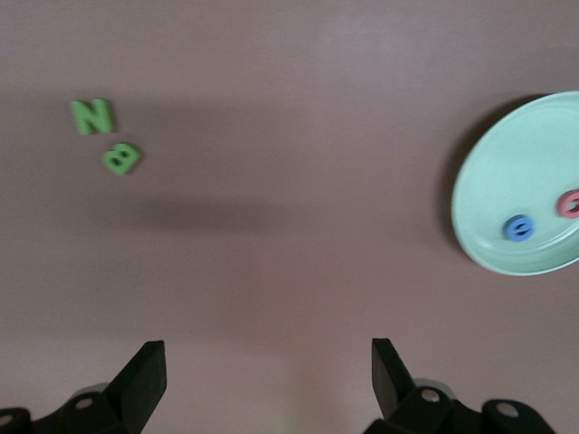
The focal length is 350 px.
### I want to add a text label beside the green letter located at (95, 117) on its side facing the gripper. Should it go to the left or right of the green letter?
right

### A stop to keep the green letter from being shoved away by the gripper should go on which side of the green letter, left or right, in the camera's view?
left

